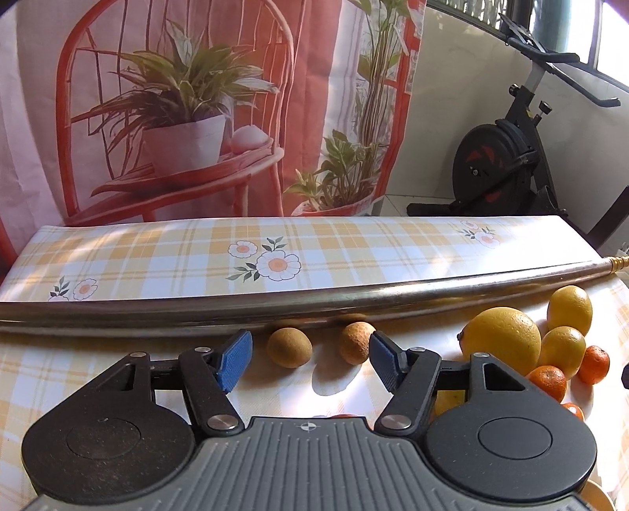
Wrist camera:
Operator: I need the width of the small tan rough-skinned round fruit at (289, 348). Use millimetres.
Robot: 26 mm
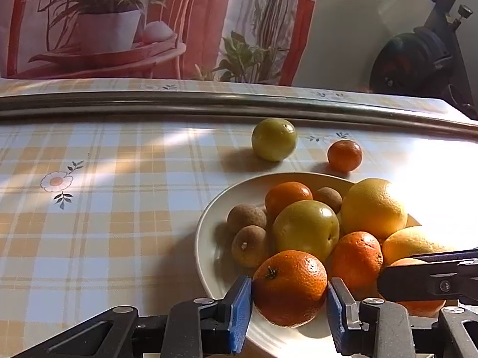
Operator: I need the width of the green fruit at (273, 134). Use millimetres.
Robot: 46 mm
